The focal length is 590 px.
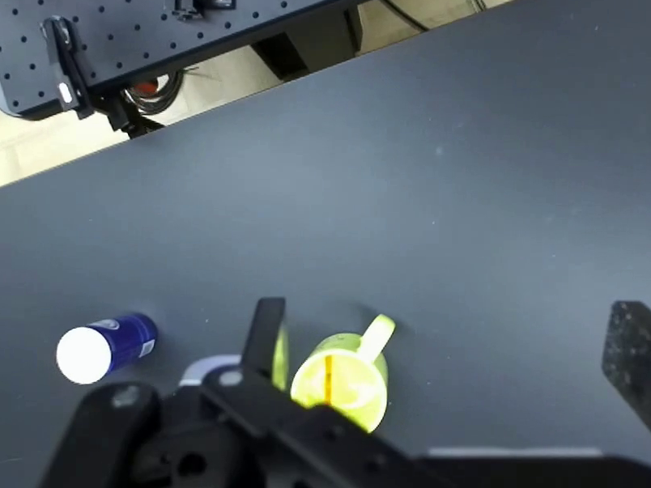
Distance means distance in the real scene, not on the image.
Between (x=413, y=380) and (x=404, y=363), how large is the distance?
2.0 centimetres

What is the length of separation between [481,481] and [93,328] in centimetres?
52.8

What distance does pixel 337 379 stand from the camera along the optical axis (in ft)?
1.82

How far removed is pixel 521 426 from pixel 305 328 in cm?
24.5

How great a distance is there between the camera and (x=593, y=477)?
0.09 meters

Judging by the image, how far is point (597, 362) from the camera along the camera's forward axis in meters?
0.59

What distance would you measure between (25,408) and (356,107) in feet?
1.63

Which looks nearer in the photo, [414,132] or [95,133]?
[414,132]

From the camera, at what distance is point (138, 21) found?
2.009 feet

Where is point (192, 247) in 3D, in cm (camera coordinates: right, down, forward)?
(-14.4, 0.4, 64.5)

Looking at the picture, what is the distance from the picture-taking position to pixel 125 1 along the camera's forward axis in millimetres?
613

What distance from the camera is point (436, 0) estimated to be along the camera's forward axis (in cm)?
135.4

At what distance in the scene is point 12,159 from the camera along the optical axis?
58.38 inches

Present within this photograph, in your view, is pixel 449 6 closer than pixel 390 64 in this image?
No

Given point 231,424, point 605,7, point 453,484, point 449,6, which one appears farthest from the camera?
point 449,6

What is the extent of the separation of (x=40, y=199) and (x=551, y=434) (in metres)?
0.60

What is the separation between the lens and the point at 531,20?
1.944 feet

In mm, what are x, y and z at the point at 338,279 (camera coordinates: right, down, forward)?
(14, 38, 626)

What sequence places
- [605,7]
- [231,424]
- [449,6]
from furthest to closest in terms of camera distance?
1. [449,6]
2. [605,7]
3. [231,424]

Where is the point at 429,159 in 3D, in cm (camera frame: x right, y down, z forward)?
(10.7, -8.7, 61.0)

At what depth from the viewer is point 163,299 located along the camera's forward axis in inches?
25.61

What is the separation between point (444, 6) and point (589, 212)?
0.91 metres

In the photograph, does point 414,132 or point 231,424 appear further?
point 414,132
